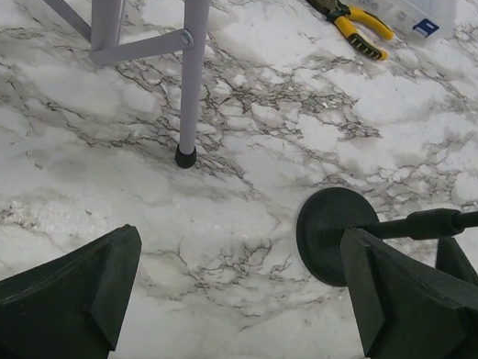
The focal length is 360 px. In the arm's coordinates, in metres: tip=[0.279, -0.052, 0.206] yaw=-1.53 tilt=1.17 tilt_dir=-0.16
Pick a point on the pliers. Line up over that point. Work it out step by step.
Pliers: pixel (338, 12)
Where the gripper would land: (156, 261)
Error right in the picture ≈ 0.201 m
Error up in the picture ≈ 0.315 m
Picture right, in the arm's axes = (cos(yaw), sin(yaw)) = (cos(-1.53), sin(-1.53)) = (0.041, -0.999)
Picture up, in the arm's axes = (-sin(yaw), cos(yaw)) = (0.999, 0.041)
Move = error right · picture right + error up · picture up = 0.201 · (0.041, -0.999) + 0.315 · (0.999, 0.041) = (0.323, -0.188) m
Target = tip + move = (0.279, -0.052) + (0.323, -0.188) = (0.602, -0.240) m
Length of the move = √(0.323² + (-0.188)²) = 0.374 m
Lined up before moving (within 0.02 m)? 0.374 ≥ 0.02, so no
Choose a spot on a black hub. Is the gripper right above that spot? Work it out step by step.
Black hub: pixel (336, 209)
Where the gripper would land: (156, 261)
Error right in the picture ≈ 0.189 m
Error up in the picture ≈ 0.059 m
Picture right, in the arm's axes = (cos(yaw), sin(yaw)) = (cos(-1.53), sin(-1.53)) = (0.041, -0.999)
Picture up, in the arm's axes = (-sin(yaw), cos(yaw)) = (0.999, 0.041)
Move = error right · picture right + error up · picture up = 0.189 · (0.041, -0.999) + 0.059 · (0.999, 0.041) = (0.067, -0.186) m
Target = tip + move = (0.279, -0.052) + (0.067, -0.186) = (0.346, -0.238) m
Length of the move = √(0.067² + (-0.186)²) = 0.198 m
Lined up (within 0.02 m)? 0.198 ≥ 0.02, so no
